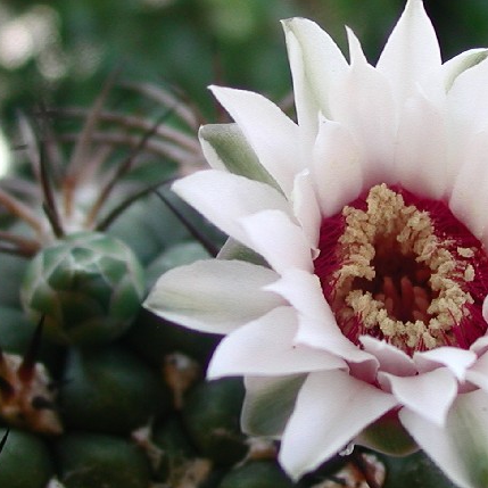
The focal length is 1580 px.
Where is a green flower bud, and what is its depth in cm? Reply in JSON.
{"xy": [84, 288], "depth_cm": 15.0}
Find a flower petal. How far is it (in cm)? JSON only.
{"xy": [364, 116], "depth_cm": 14.1}
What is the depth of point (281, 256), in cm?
13.3
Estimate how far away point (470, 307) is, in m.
0.145
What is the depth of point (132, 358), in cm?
15.8
